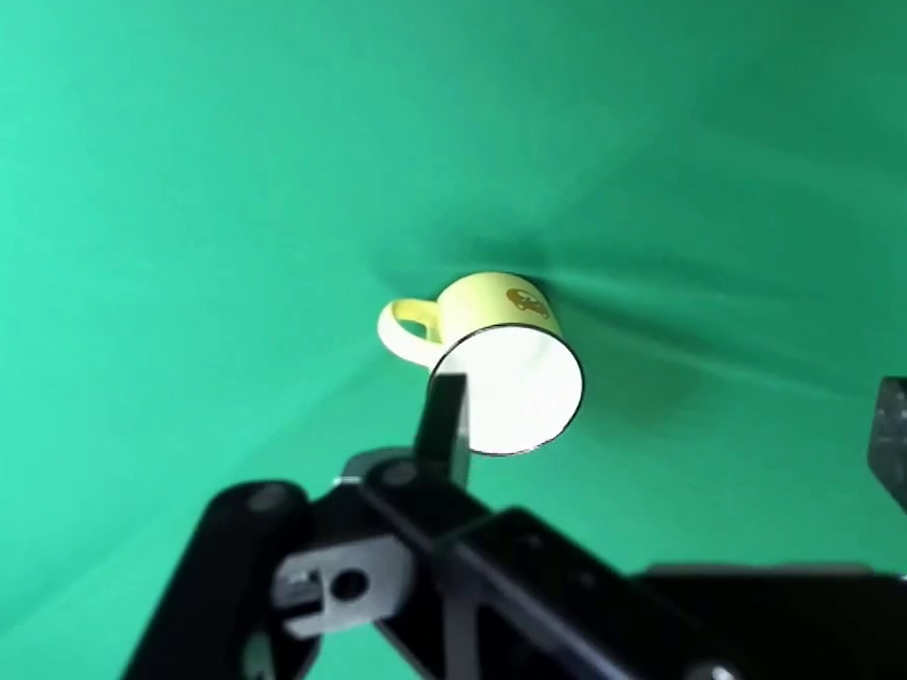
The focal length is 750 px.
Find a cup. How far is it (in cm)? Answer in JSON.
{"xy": [505, 348], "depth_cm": 52.6}
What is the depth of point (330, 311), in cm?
49.4
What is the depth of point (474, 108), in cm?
44.5
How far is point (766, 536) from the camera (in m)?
0.684
